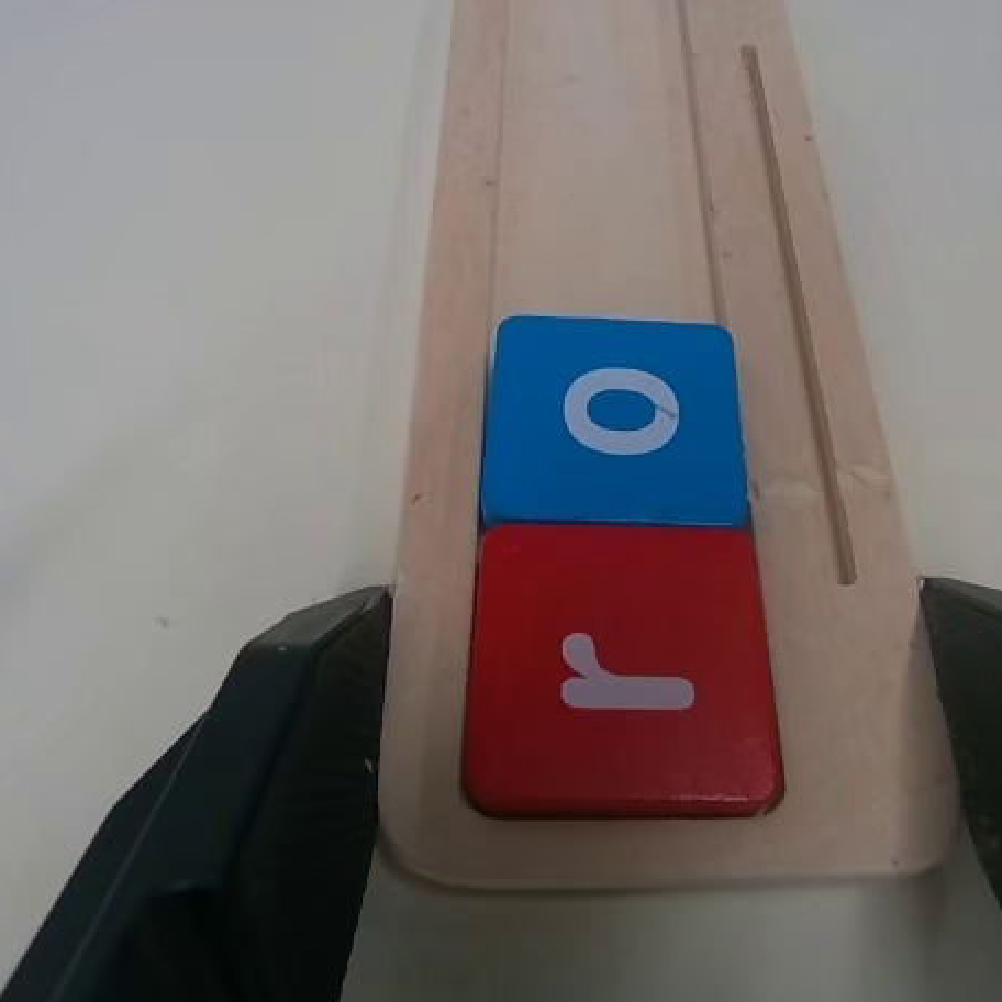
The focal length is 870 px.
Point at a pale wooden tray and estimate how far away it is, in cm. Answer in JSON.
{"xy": [631, 165], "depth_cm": 14.0}
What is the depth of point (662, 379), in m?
0.109
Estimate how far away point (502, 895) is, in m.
0.091
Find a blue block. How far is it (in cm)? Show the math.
Location: (614, 416)
Endpoints: (489, 420), (739, 422)
Size in the image = sqrt((739 - 489)^2 + (422 - 420)^2) = 250 px
Real size ≈ 3.1 cm
Depth = focal length * real size / size in the image = 870 * 3.1 / 250 = 10.8 cm
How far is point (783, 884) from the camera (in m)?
0.092
